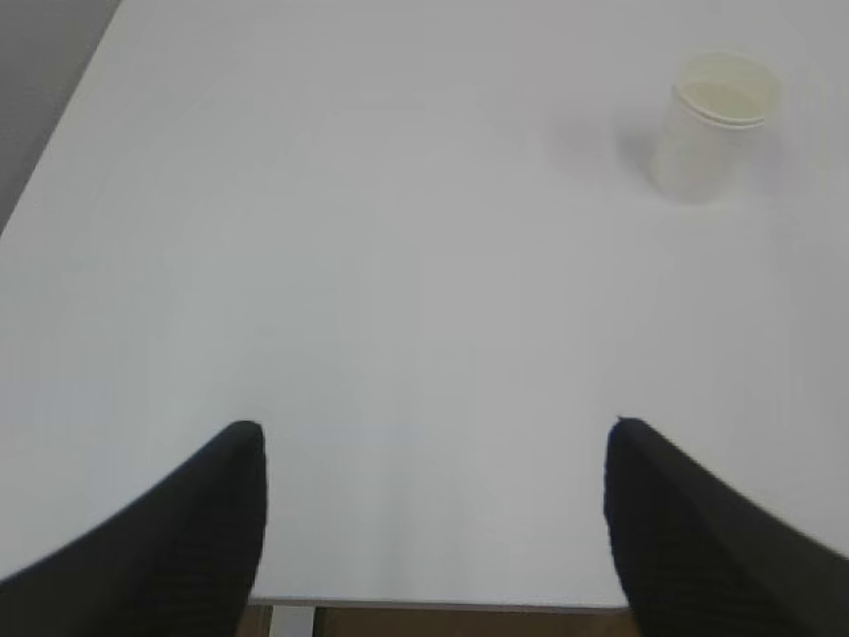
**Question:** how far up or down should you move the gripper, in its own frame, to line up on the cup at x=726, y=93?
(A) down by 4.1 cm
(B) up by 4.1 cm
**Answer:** B

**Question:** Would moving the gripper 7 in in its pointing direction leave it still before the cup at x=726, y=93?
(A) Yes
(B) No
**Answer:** A

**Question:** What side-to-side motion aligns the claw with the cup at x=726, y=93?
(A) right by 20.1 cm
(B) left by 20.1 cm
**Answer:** A

